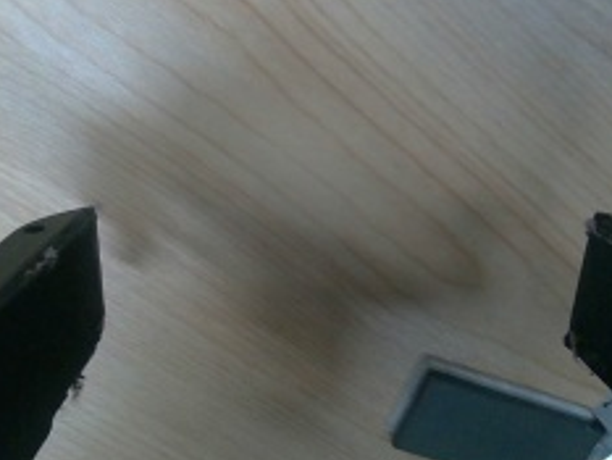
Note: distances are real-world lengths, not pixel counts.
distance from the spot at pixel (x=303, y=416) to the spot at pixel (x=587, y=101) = 8.6 cm
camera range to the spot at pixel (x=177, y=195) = 10.7 cm
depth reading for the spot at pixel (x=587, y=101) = 10.6 cm
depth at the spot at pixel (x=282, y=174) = 10.7 cm
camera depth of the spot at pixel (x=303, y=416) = 12.7 cm
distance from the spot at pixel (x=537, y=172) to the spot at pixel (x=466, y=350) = 4.0 cm
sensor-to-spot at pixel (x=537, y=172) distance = 11.1 cm
